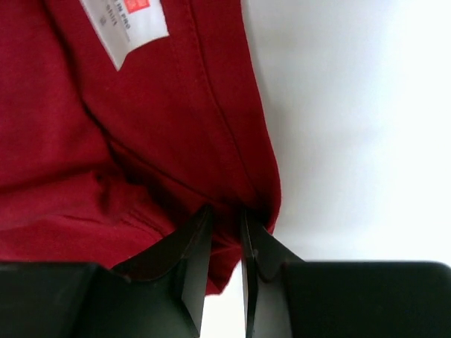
Query: how much do we shift the wrist sideways to center the fingers on the dark red soft cloth t-shirt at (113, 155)
(Unit: inches) Format: JSON Positive means left.
Result: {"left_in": 1.9}
